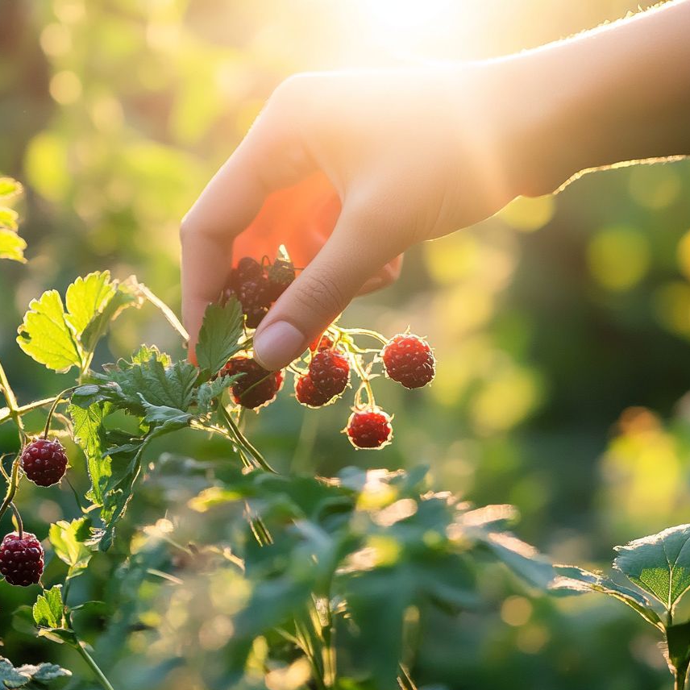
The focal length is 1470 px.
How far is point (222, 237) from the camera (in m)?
0.64
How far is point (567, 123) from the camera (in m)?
0.58
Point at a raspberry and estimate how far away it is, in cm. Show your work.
Location: (252, 383)
Edge pixels: (226, 363), (274, 398)
Size in the image = sqrt((274 - 226)^2 + (398 - 363)^2) = 59 px
Real size ≈ 2.1 cm
Distance from the camera = focal length * real size / size in the image = 1470 * 2.1 / 59 = 52.3 cm
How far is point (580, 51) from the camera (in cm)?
57.0
